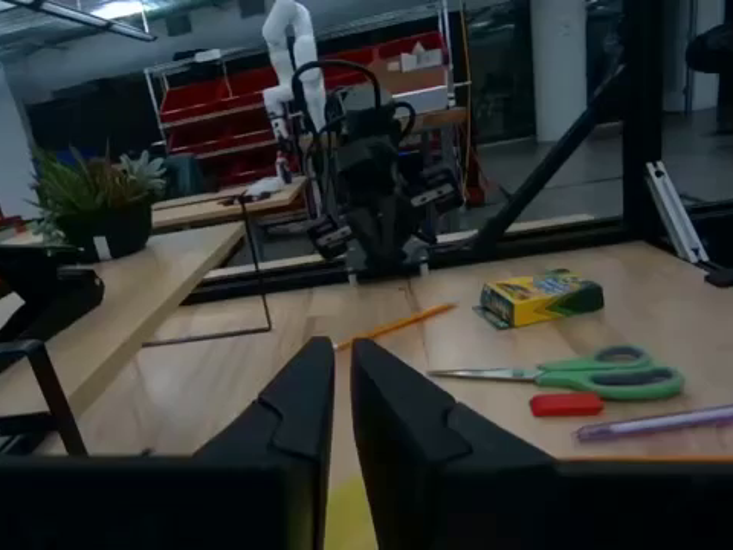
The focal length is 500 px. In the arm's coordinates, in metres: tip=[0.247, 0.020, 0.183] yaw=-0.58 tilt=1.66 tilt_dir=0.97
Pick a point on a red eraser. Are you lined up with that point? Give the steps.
Red eraser: pixel (581, 404)
Spot straight below the gripper: below the image
Offset right in the image ≈ 0.170 m
Offset up in the image ≈ 0.232 m
Image right, in the arm's axes = (cos(yaw), sin(yaw)) = (cos(-0.58), sin(-0.58)) = (0.836, -0.548)
Image up, in the arm's axes = (-sin(yaw), cos(yaw)) = (0.548, 0.836)
Move = offset right × image right + offset up × image up = 0.170 × (0.836, -0.548) + 0.232 × (0.548, 0.836) = (0.269, 0.101) m
Target = tip + move = (0.247, 0.020) + (0.269, 0.101) = (0.516, 0.121) m
Length of the move = √(0.269² + 0.101²) = 0.287 m
Lined up (within 0.02 m)? 0.287 ≥ 0.02, so no
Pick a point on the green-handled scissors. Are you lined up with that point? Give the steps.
Green-handled scissors: pixel (617, 373)
Spot straight below the gripper: below the image
Offset right in the image ≈ 0.215 m
Offset up in the image ≈ 0.260 m
Image right, in the arm's axes = (cos(yaw), sin(yaw)) = (cos(-0.58), sin(-0.58)) = (0.836, -0.548)
Image up, in the arm's axes = (-sin(yaw), cos(yaw)) = (0.548, 0.836)
Move = offset right × image right + offset up × image up = 0.215 × (0.836, -0.548) + 0.260 × (0.548, 0.836) = (0.322, 0.100) m
Target = tip + move = (0.247, 0.020) + (0.322, 0.100) = (0.569, 0.120) m
Length of the move = √(0.322² + 0.100²) = 0.337 m
Lined up (within 0.02 m)? 0.337 ≥ 0.02, so no
